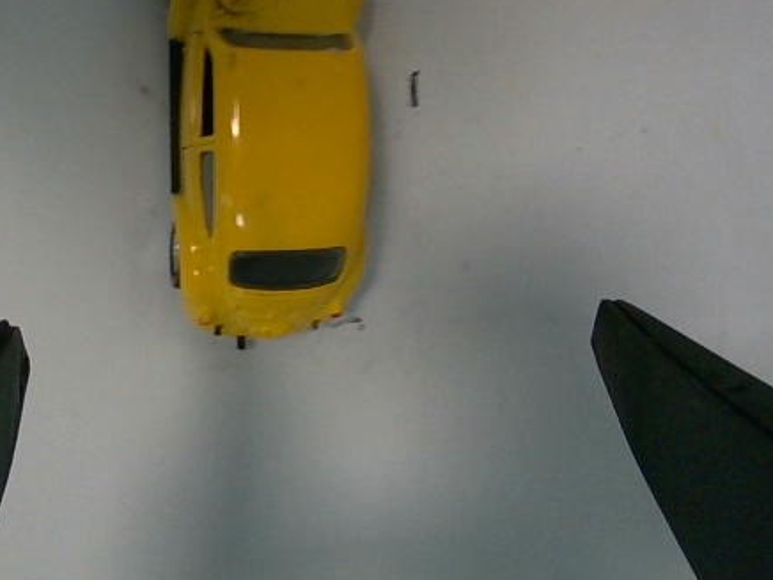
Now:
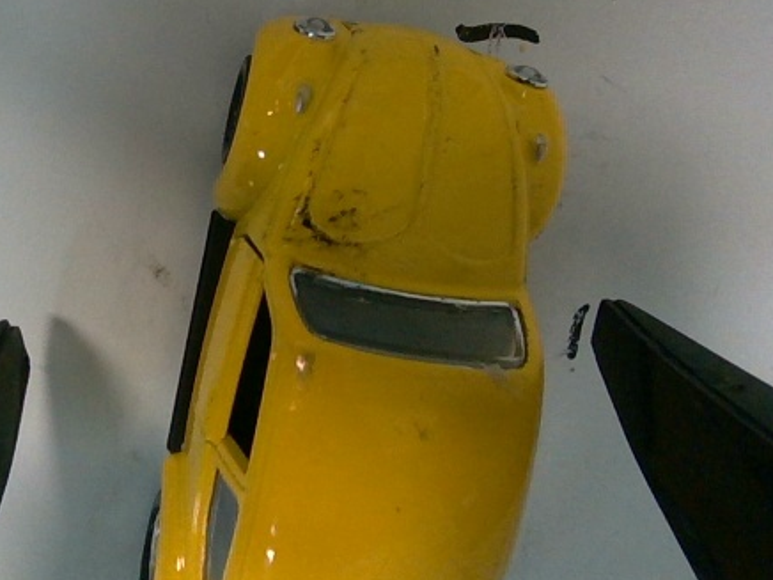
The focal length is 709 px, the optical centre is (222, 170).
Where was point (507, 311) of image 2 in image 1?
[342, 35]
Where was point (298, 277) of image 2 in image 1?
[222, 30]
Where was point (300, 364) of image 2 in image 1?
[229, 60]
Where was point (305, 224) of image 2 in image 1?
[220, 7]
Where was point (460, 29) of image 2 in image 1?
out of view
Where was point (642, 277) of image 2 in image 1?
[444, 47]
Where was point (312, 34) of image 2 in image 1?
out of view
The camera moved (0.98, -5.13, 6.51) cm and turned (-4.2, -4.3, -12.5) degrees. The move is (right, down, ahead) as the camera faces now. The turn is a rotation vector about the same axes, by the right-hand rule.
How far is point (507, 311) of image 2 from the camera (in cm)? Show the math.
Same point in image 1: (342, 35)
Lens distortion: small
Without the rotation = (342, 35) rotated by (4.2, 4.3, 12.5) degrees = (433, 14)
Parallax in y = 14 - 311 = -297 px
Pixels from centre = 14 - 170 = -156 px
Depth = (focal length * move down - pixels from centre * move ahead) / parallax = (709 * (-5.13) - (-156) * 6.51) / (-297) = (-3637.17 - (-1015.56)) / (-297) = -2621.61 / (-297) = 8.8 cm
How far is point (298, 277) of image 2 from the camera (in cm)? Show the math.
Same point in image 1: (222, 30)
Lens distortion: small
Without the rotation = (222, 30) rotated by (4.2, 4.3, 12.5) degrees = (312, -16)
Parallax in y = -16 - 277 = -293 px
Pixels from centre = -16 - 170 = -186 px
Depth = (focal length * move down - pixels from centre * move ahead) / parallax = (709 * (-5.13) - (-186) * 6.51) / (-293) = (-3637.17 - (-1210.86)) / (-293) = -2426.31 / (-293) = 8.3 cm
